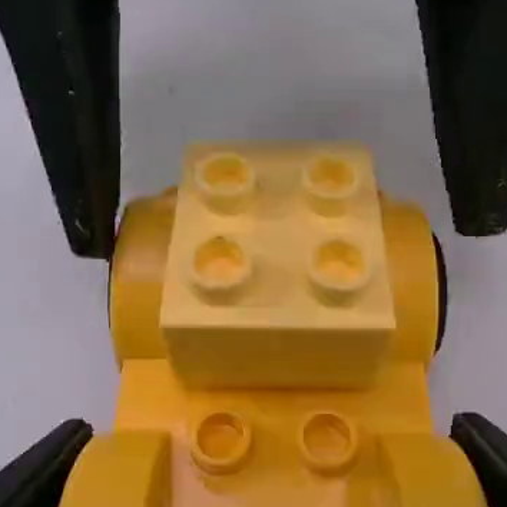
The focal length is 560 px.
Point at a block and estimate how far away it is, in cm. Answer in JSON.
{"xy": [277, 300], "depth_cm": 8.0}
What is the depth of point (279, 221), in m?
0.089
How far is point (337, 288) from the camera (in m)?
0.079
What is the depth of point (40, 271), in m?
0.134
